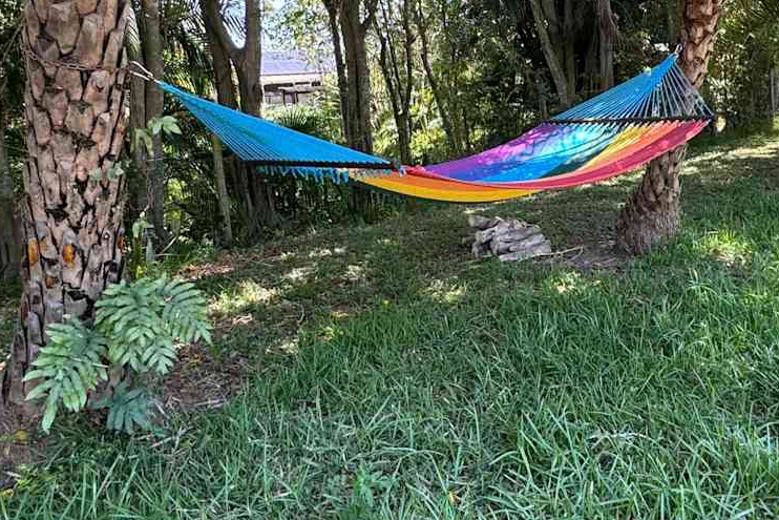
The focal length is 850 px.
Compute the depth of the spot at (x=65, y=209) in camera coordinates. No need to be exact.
9 feet
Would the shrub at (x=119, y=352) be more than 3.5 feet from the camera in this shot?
Yes
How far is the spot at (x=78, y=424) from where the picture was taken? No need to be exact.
10 feet
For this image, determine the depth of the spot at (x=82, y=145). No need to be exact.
9 feet
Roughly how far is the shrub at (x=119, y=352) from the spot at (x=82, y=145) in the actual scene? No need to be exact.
2 feet
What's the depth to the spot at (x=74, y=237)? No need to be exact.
9 feet
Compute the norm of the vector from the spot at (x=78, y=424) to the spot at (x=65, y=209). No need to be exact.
3 feet
